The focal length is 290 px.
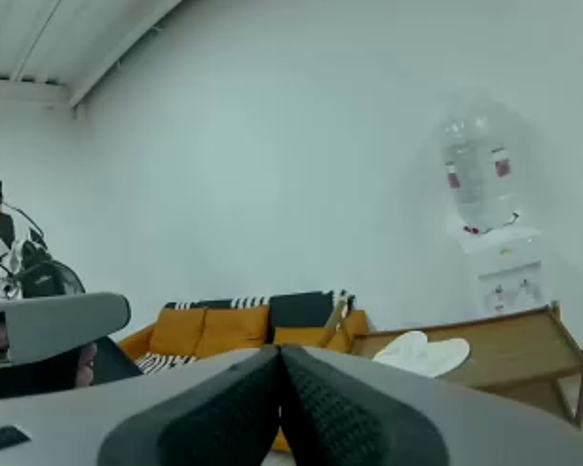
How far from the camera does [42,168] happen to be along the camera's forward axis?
7.006 ft

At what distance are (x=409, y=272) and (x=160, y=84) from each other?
2.150 m

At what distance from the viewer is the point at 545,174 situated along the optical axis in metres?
1.017

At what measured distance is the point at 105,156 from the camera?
2.388 meters

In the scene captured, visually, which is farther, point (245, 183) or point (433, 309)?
point (245, 183)

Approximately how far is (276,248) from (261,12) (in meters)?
1.456

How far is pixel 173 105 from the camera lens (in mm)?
1872

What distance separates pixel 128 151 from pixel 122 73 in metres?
0.736

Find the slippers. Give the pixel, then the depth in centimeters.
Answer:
(428, 354), 77.2 centimeters

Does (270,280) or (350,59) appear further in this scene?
(270,280)

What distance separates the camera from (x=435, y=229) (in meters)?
1.293

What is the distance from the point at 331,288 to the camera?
5.304 ft

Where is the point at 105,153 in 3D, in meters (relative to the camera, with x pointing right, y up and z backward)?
(-1.799, 0.747, -2.378)

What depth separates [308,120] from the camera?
4.793 ft

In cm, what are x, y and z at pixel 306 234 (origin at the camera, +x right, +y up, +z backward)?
(8.6, -1.2, -161.1)

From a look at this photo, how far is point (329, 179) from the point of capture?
1.482m

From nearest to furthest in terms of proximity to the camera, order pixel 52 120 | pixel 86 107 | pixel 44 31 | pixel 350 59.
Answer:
pixel 350 59
pixel 44 31
pixel 52 120
pixel 86 107

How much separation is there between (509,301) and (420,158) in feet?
2.387
